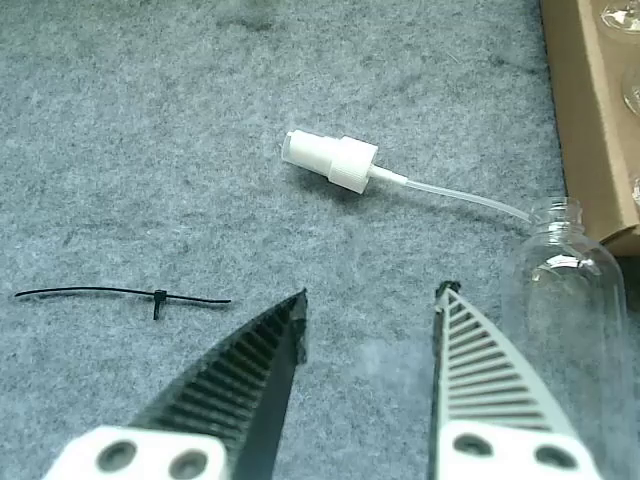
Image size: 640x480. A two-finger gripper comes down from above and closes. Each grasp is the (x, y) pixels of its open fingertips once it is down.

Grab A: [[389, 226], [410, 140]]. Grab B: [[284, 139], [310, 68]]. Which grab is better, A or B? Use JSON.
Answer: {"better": "A", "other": "finger_hits_object"}

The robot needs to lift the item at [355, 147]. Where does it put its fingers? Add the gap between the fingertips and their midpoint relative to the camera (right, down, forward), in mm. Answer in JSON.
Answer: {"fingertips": [[388, 211], [412, 157]], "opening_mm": 29, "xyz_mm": [37, -25, 208]}

